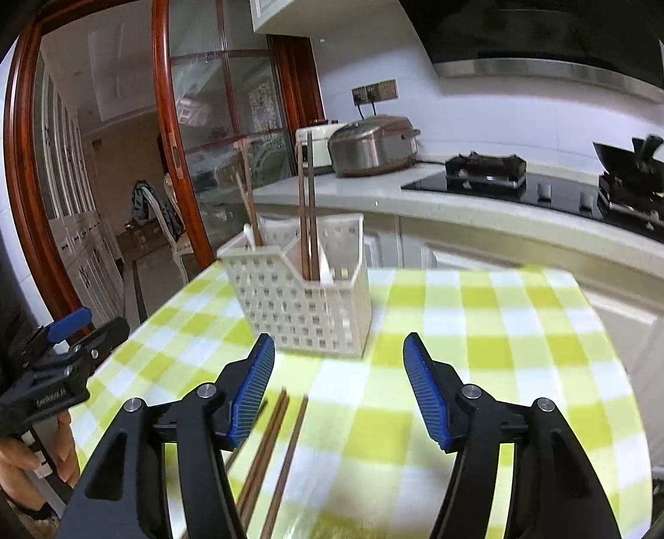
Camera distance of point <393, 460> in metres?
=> 0.183
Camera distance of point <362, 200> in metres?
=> 0.636
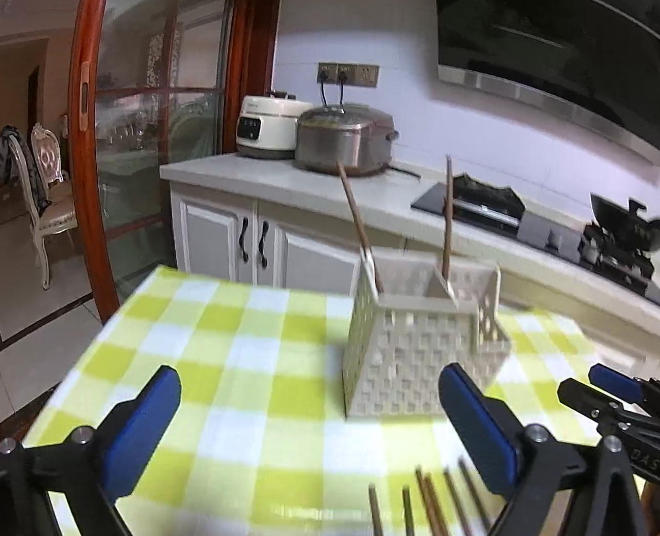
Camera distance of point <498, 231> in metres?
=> 0.609
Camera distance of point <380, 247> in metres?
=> 0.667
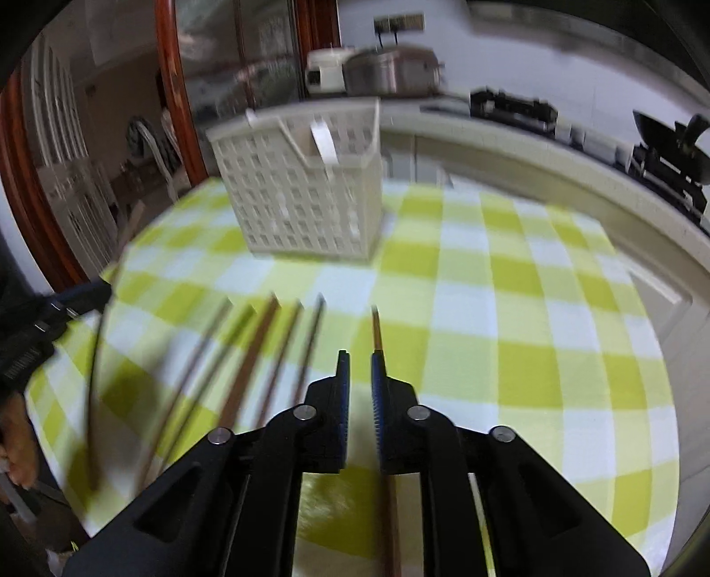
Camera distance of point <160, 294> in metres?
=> 0.271
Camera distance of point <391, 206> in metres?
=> 0.358
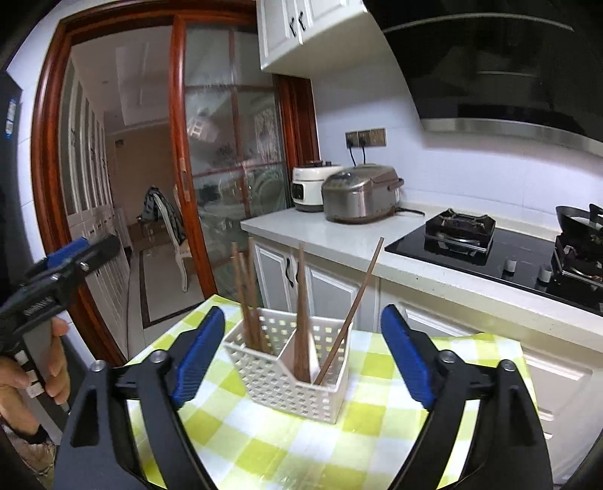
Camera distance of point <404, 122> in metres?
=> 0.894
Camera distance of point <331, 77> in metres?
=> 1.091
